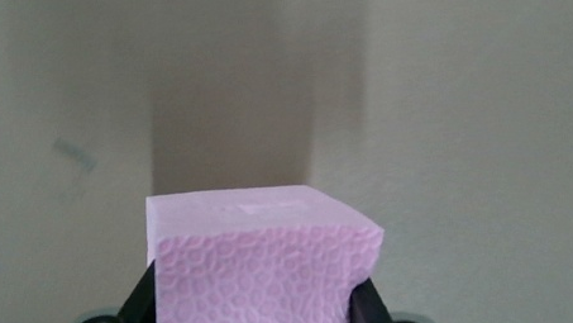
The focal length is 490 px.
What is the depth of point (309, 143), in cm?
21.3
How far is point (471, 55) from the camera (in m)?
0.21
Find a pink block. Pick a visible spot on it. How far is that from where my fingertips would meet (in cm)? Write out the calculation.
Where the fingertips would meet: at (259, 302), depth ~ 16.4 cm
Pink block: at (262, 266), depth ~ 13.3 cm
Forward = object depth - fingertip depth = 13.3 - 16.4 = -3.1 cm
Right of the fingertips ~ 0.3 cm
Down from the fingertips ~ -2.2 cm
Distance = sqrt(forward**2 + right**2 + down**2) = sqrt((-3.1)**2 + 0.3**2 + (-2.2)**2) = 3.8 cm
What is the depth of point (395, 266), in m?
0.22
